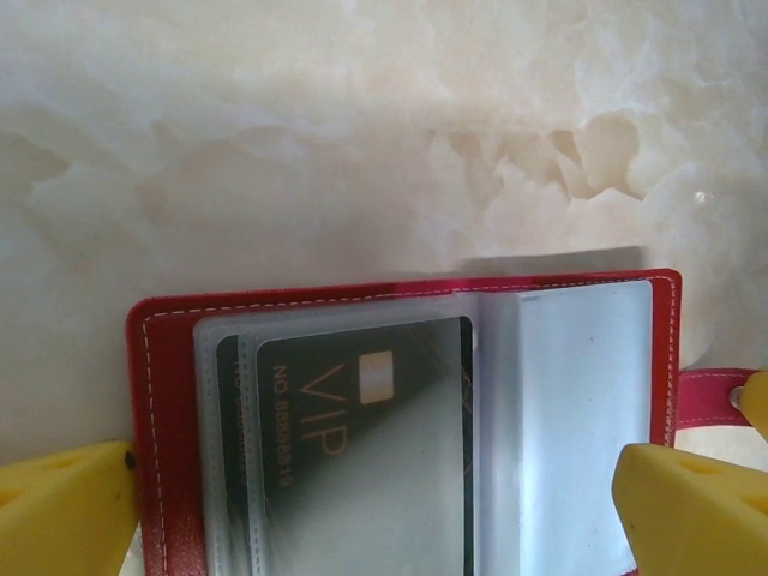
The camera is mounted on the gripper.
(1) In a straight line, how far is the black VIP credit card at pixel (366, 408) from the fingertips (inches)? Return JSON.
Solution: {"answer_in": 0.5}
